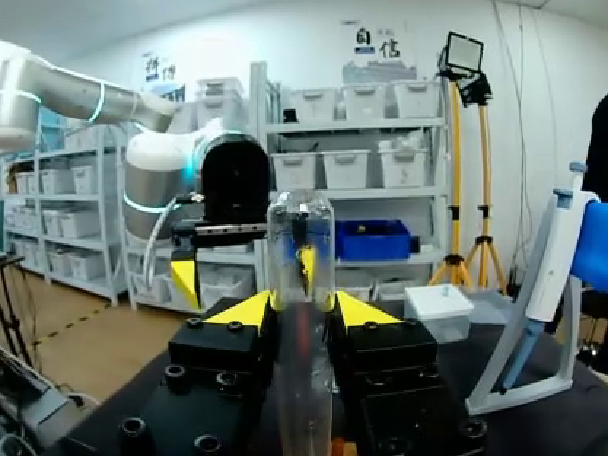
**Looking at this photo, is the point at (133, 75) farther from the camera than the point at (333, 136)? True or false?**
true

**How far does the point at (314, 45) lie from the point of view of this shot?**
about 217 cm

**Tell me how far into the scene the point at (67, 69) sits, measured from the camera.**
about 264 cm

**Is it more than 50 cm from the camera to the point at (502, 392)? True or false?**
false

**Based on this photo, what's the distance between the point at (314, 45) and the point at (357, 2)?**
about 58 cm

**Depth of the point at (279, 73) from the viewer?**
about 225 cm

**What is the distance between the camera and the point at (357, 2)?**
about 205 cm

